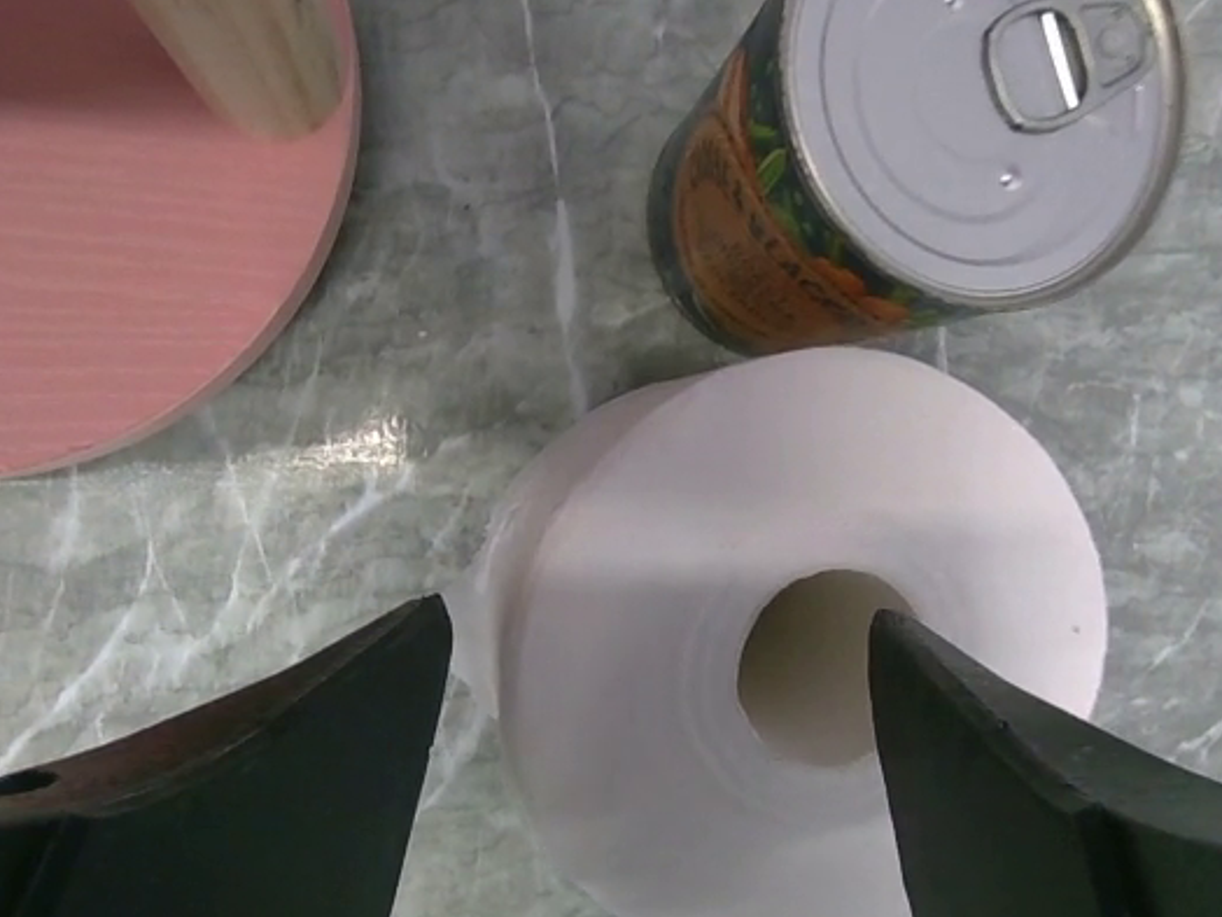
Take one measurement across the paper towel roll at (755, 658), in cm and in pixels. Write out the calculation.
True size ≈ 10.6 cm
Endpoints: (582, 885), (964, 387)
Apparent size = √((964 − 582)² + (885 − 387)²) = 628 px
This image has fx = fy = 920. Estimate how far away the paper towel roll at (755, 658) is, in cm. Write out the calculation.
Depth = focal length × true size / apparent size = 920 × 10.6 / 628 = 15.5 cm
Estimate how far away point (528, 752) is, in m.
0.147
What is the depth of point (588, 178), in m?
0.239
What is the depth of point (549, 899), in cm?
25.2
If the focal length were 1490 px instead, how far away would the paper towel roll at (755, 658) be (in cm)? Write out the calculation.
Depth = focal length × true size / apparent size = 1490 × 10.6 / 628 = 25.1 cm
